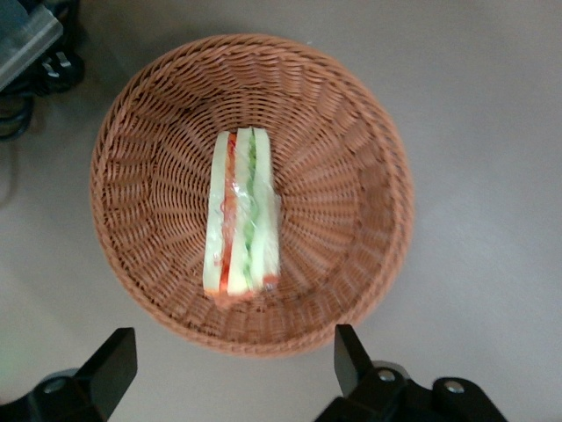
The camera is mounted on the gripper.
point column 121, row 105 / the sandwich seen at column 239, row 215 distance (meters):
0.146
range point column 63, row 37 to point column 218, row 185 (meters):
0.211
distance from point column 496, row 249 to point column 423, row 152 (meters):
0.122
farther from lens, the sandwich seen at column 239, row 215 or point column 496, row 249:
point column 496, row 249
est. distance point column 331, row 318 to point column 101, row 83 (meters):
0.330
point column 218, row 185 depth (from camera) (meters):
0.282
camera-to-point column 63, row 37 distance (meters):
0.318
